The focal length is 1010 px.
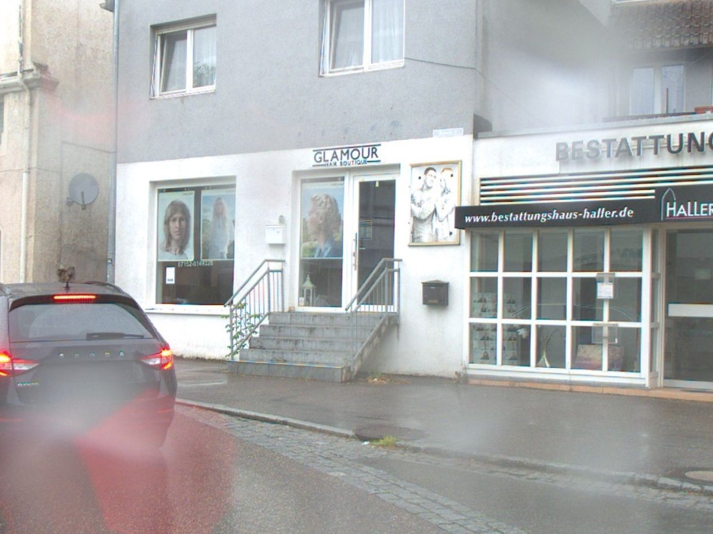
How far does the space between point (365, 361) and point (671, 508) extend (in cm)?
916

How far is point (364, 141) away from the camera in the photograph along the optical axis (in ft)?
55.8

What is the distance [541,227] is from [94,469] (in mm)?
8830

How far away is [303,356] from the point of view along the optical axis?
51.7 ft

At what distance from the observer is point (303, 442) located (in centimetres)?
976

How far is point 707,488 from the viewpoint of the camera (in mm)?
8176

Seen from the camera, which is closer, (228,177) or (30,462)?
(30,462)

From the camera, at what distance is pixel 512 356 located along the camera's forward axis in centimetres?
1571

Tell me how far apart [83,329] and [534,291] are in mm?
11800

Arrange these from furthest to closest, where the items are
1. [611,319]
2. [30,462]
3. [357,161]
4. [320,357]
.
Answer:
[357,161], [320,357], [611,319], [30,462]

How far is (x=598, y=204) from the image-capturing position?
14.6 m

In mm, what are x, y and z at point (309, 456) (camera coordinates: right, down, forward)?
(-424, 1633, 9097)

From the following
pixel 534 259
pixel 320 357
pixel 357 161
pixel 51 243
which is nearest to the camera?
pixel 320 357

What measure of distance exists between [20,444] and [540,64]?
1372cm

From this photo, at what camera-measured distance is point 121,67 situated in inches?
780

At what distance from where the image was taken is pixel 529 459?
9050mm

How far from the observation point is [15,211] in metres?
21.6

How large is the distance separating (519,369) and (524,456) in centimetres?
598

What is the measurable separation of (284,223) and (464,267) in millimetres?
3489

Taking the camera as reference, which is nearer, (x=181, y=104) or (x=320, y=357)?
(x=320, y=357)

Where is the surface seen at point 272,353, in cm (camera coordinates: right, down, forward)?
(-133, 132, 1603)

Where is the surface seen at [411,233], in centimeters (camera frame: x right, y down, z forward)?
(88, -51, 1649)
